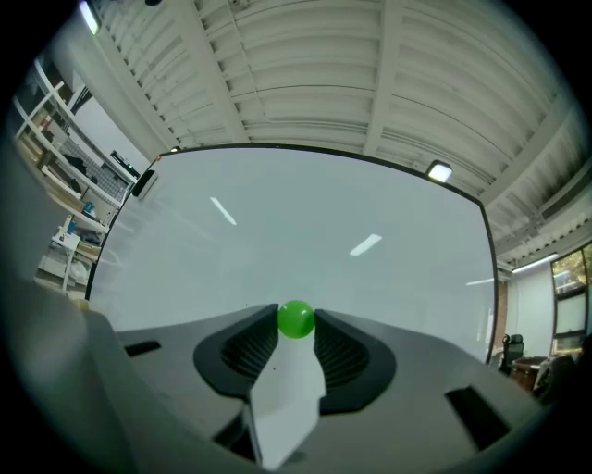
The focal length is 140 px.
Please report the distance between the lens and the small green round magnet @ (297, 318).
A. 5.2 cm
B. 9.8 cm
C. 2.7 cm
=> B. 9.8 cm
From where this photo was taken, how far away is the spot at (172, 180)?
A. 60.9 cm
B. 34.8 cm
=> B. 34.8 cm
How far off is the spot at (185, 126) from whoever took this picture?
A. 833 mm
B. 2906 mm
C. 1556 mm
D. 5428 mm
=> C. 1556 mm
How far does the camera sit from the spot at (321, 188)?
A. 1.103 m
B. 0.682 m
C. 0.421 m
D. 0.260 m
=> D. 0.260 m
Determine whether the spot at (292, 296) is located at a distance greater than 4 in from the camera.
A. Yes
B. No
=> A. Yes
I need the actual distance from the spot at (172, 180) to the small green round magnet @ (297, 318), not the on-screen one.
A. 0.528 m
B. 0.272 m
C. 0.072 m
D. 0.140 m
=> A. 0.528 m
